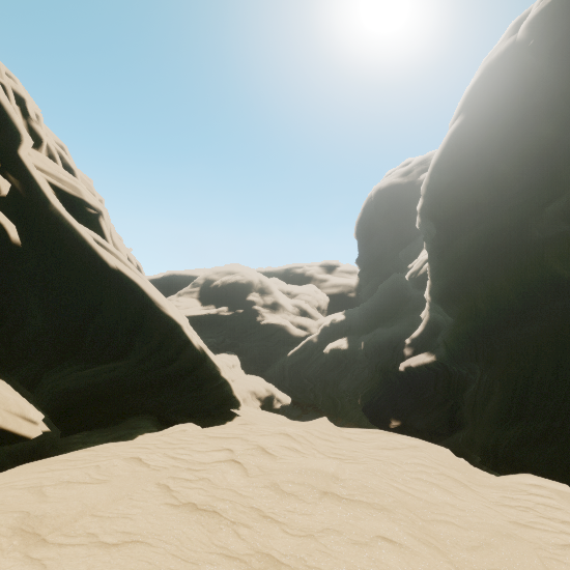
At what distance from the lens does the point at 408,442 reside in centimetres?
626

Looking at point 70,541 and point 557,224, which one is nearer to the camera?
point 70,541

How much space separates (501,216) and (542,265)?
4.89m

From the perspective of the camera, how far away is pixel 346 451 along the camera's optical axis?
17.6 feet

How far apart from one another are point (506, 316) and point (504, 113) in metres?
13.9

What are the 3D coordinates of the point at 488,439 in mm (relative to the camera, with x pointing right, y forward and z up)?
(11999, 19772, -9194)

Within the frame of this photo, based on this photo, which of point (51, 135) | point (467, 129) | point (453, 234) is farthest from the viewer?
point (453, 234)

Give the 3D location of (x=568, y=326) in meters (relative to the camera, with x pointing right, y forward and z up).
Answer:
(15.28, 18.34, -2.31)

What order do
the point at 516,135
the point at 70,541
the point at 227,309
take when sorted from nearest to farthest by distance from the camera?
1. the point at 70,541
2. the point at 516,135
3. the point at 227,309

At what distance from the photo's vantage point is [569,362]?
17.8 meters

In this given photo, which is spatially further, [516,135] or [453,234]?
[453,234]

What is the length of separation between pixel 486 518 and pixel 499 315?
22917mm

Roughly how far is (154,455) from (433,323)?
3558 centimetres

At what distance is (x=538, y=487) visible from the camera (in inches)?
209

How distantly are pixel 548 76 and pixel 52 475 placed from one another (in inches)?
1109

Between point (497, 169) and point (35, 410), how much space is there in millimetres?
29153

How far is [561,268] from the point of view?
19852 millimetres

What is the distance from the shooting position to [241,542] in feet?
9.07

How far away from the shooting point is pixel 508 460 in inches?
701

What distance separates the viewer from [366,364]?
48.2 metres

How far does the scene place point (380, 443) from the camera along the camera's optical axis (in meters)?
5.99

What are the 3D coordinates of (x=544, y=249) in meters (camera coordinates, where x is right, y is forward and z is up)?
(15.56, 20.44, 2.10)
